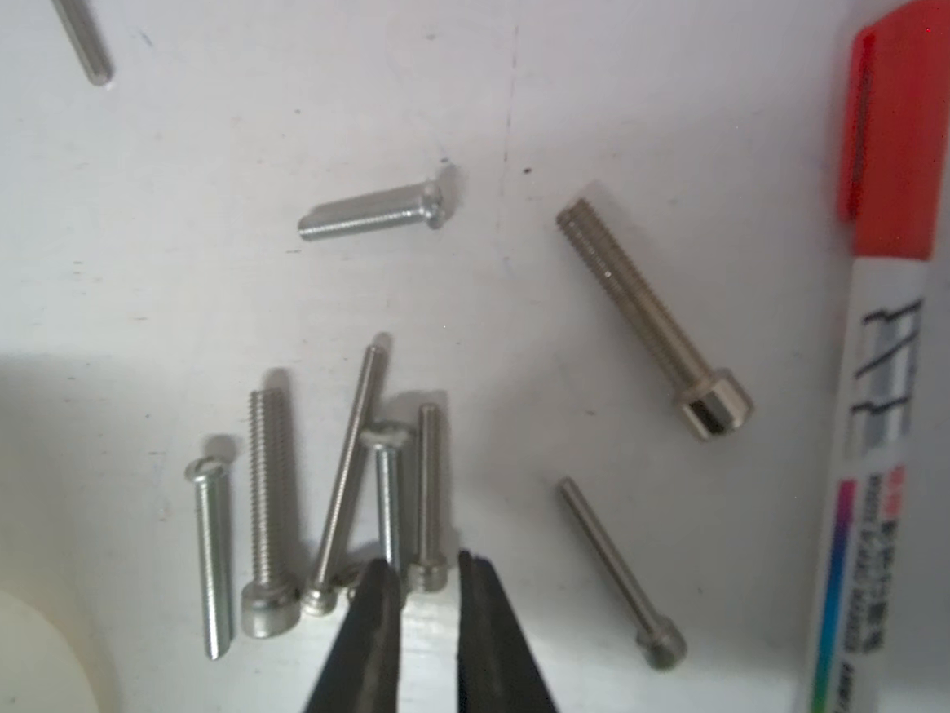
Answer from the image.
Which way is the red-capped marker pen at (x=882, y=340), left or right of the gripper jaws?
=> Right
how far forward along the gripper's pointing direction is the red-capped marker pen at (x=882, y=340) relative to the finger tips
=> 18 millimetres
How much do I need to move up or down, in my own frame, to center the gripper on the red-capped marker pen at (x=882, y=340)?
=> 37 millimetres up
